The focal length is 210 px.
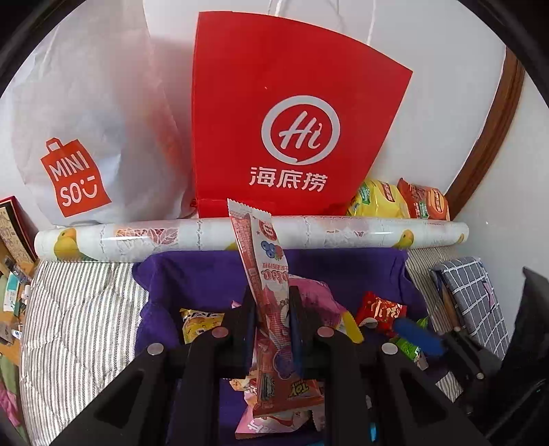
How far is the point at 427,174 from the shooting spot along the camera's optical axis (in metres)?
0.420

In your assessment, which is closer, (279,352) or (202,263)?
(279,352)

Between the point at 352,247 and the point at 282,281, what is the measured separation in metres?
0.191

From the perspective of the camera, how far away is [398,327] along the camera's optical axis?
0.510ft

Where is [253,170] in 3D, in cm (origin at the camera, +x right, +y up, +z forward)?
(-1.9, 7.7, 23.2)

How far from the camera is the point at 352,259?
26.8cm

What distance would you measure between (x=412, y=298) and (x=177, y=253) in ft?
1.001

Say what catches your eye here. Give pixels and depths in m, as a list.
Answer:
- purple cloth [193, 274]: 0.224 m
- long red snack stick [260, 270]: 0.100 m

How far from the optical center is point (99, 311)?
0.588ft

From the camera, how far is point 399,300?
247mm

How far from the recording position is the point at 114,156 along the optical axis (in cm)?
15.1

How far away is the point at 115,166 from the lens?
0.159 metres

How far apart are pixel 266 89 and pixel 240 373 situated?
0.676 ft

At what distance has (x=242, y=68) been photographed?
138mm

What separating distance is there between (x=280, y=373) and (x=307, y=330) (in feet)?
0.087

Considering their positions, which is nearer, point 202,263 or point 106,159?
point 106,159

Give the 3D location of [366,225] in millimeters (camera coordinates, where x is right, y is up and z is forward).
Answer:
(132, 17, 270)

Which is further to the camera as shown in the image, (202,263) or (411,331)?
(202,263)
